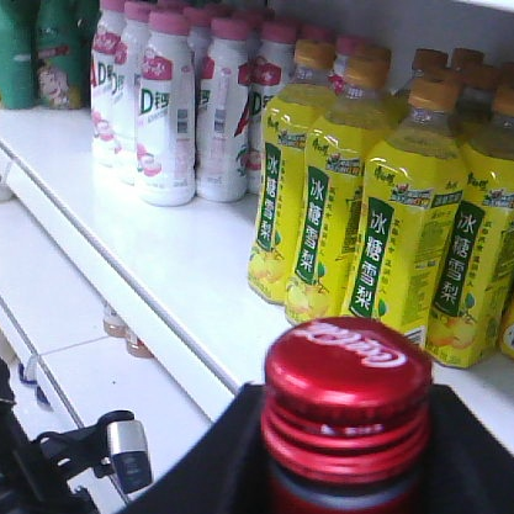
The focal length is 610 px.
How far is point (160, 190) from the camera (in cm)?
67.8
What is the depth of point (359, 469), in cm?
8.9
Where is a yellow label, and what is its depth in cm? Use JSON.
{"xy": [502, 196], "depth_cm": 42.4}
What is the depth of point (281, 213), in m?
0.504
